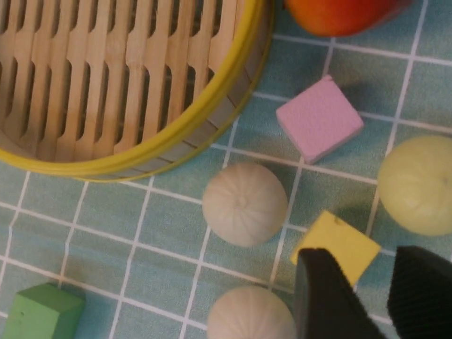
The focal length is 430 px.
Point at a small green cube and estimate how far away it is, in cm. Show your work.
Pixel: (46, 310)
Endpoints: (10, 311), (82, 311)
Size in pixels = 82 − 10 = 72 px
True size ≈ 4.7 cm
Distance from the camera = focal length × true size / size in pixels = 430 × 4.7 / 72 = 28.1 cm
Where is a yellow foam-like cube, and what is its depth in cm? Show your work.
Pixel: (331, 236)
Endpoints: (306, 234), (363, 271)
Size in pixels = √((363 − 306)² + (271 − 234)²) = 68 px
True size ≈ 3.5 cm
Distance from the camera = focal length × true size / size in pixels = 430 × 3.5 / 68 = 22.1 cm
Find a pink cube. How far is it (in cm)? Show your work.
Pixel: (320, 121)
Endpoints: (291, 139), (348, 100)
Size in pixels = √((348 − 291)² + (139 − 100)²) = 69 px
True size ≈ 3.7 cm
Distance from the camera = focal length × true size / size in pixels = 430 × 3.7 / 69 = 23.1 cm
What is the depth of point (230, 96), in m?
0.251
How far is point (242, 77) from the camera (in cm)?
25.0
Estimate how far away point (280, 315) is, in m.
0.247
